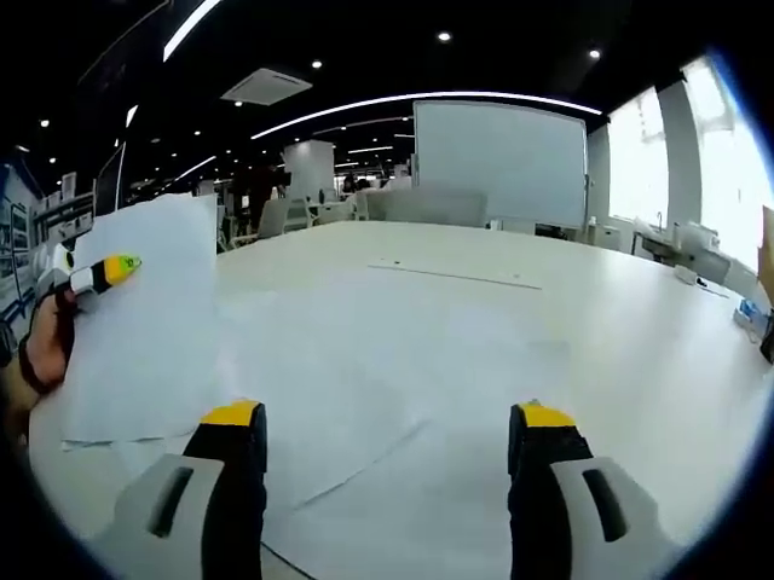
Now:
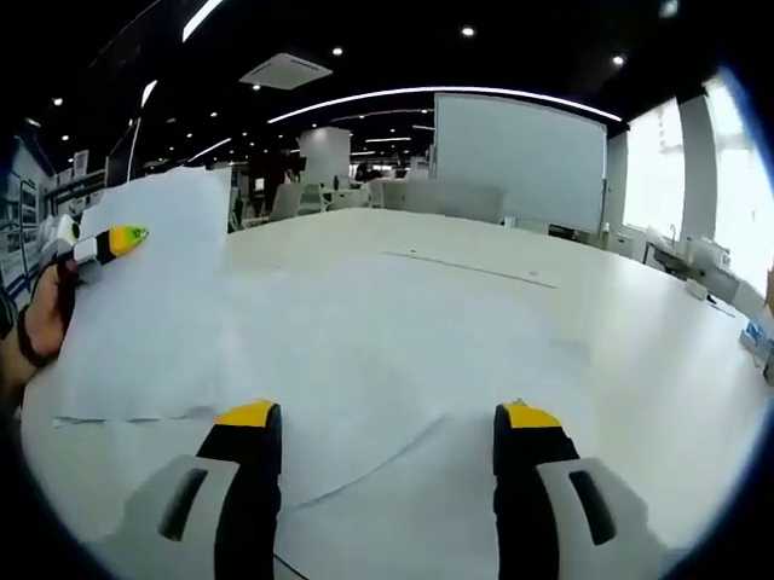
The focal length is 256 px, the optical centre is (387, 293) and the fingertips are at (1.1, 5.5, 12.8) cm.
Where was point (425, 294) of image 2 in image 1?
[408, 305]
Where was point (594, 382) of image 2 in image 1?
[585, 378]
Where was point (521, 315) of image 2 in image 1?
[504, 320]
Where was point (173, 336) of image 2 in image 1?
[171, 359]
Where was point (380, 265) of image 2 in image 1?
[364, 279]
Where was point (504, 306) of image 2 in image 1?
[487, 312]
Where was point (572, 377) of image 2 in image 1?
[559, 376]
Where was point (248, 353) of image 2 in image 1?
[242, 371]
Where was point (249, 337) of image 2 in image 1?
[242, 357]
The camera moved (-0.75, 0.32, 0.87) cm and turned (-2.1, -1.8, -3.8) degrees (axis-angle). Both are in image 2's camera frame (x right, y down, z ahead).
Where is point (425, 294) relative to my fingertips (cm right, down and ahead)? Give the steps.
Match in image 1: (408, 305)
Lens distortion: small
Corrected for the turn = (408, 305) rotated by (2.1, 1.8, 3.8) degrees = (416, 297)
Disparity in x = 416 - 425 = -9 px, too small to triangulate
Estimated depth ~ 27.2 cm
Right of the camera = (x - centre x) * depth / focal length = (425 - 387) * 27.2 / 256 = 4.0 cm
Down from the camera = (y - centre y) * depth / focal length = (294 - 293) * 27.2 / 256 = 0.1 cm
From the fingertips = (right, down, depth) - fingertips = (4.0, 0.1, 27.2) - (1.1, 5.5, 12.8) = (2.9, -5.4, 14.4) cm
Would closing now pinch that exact spot? no
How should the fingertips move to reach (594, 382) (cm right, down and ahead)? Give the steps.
Match in image 1: (585, 378)
Lens distortion: too large to triangulate
Estimated depth ~ 13.6 cm
Right of the camera ~ 15.6 cm
Down from the camera ~ 6.7 cm
From the fingertips = (right, down, depth) - fingertips = (15.6, 6.7, 13.6) - (1.1, 5.5, 12.8) = (14.5, 1.2, 0.8) cm
Would closing now pinch that exact spot? no
